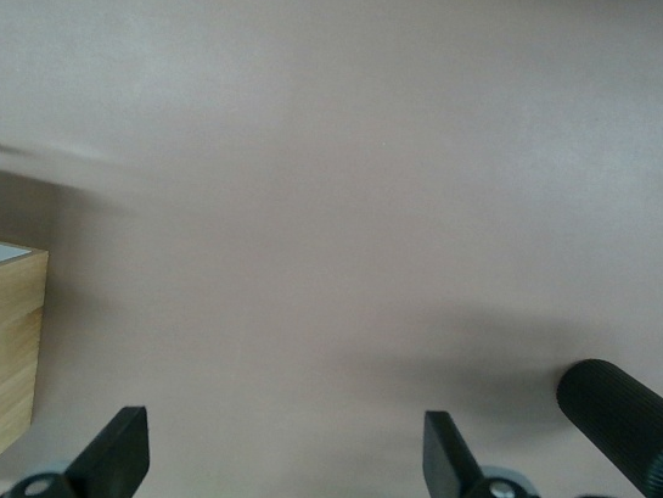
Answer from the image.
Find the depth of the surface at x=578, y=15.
22.0 in.
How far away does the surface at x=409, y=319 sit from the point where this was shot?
24.5 in.
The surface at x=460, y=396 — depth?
25.3 in.
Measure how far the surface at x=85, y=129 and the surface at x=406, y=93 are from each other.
15.6 in.
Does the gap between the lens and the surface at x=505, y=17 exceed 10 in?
Yes.
